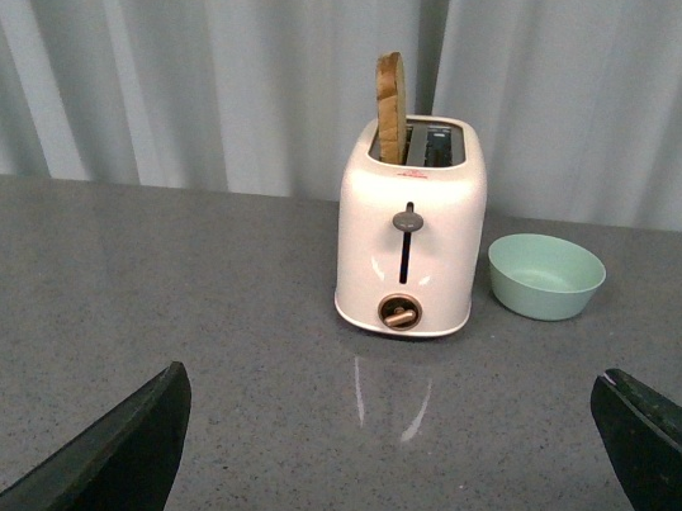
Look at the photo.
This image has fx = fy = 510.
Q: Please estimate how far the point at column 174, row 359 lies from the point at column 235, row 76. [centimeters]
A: 41.8 centimetres.
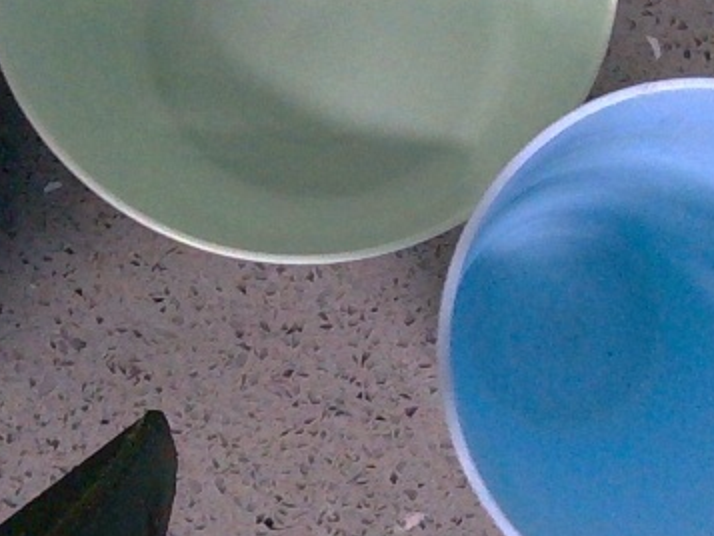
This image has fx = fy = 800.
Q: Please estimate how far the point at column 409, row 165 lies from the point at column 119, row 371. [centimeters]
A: 8.3 centimetres.
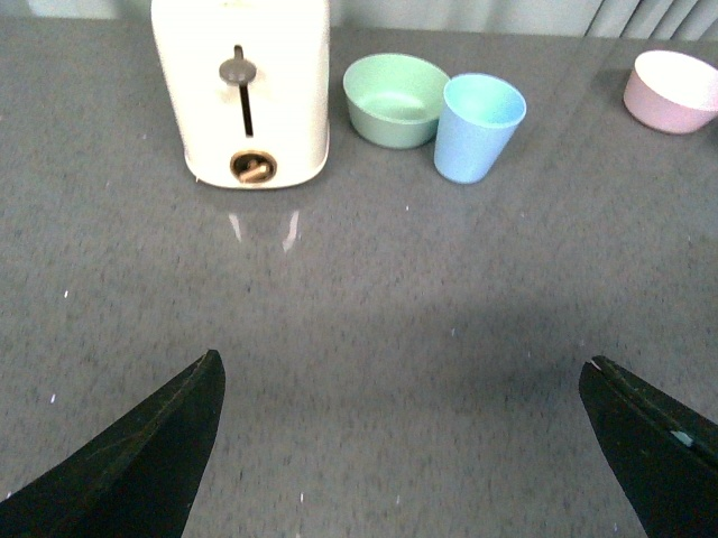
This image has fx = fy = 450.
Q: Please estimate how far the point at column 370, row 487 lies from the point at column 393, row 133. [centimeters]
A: 31.5 centimetres.
